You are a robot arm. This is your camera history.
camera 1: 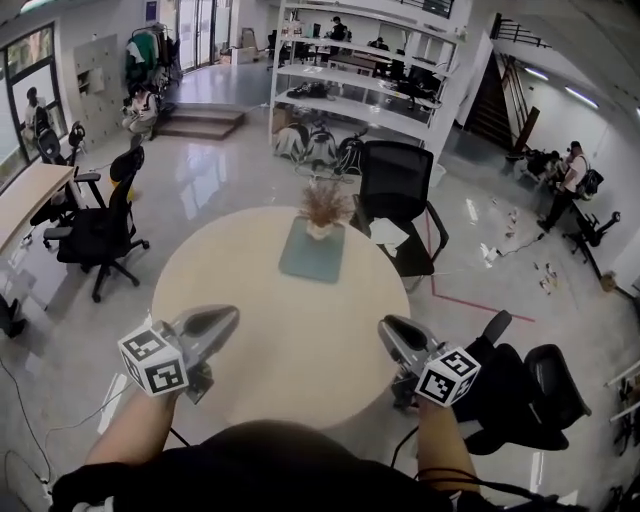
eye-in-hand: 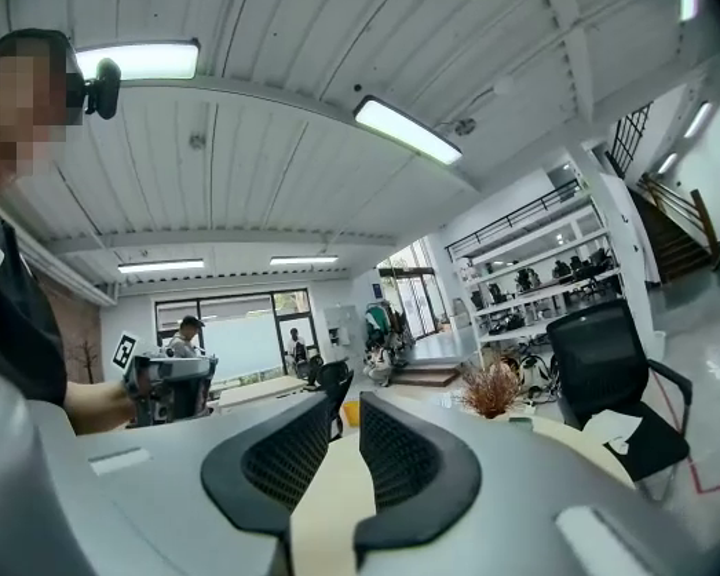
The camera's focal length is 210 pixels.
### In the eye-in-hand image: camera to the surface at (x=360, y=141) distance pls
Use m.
1.75 metres

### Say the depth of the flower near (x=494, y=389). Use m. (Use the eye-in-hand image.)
0.50 metres

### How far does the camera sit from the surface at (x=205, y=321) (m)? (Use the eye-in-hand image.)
3.68 metres

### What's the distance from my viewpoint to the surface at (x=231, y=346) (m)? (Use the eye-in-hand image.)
3.89 metres

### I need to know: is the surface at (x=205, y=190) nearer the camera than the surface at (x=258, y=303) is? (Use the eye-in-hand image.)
Yes

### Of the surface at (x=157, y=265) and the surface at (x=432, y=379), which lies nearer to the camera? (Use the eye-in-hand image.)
The surface at (x=157, y=265)

